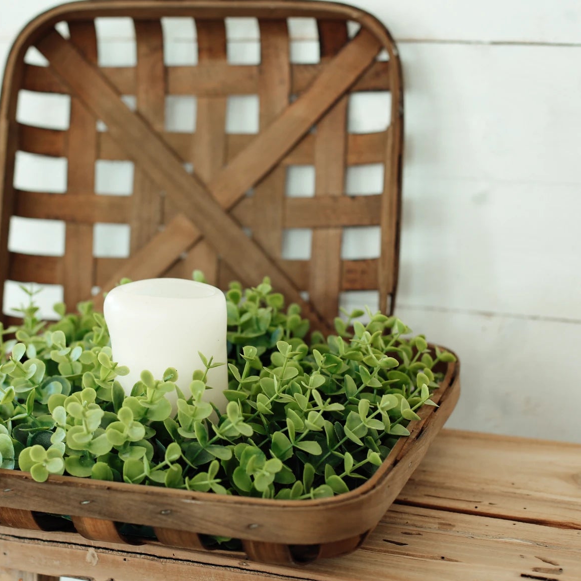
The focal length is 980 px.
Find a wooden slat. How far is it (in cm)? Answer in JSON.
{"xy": [204, 81], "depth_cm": 78.8}
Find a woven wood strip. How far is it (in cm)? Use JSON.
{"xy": [189, 146], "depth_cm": 79.7}
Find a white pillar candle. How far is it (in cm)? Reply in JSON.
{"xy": [169, 331], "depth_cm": 57.1}
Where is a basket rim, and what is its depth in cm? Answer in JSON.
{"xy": [188, 493], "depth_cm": 50.2}
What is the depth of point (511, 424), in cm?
80.0
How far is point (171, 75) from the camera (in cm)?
79.6
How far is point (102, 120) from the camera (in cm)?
80.5
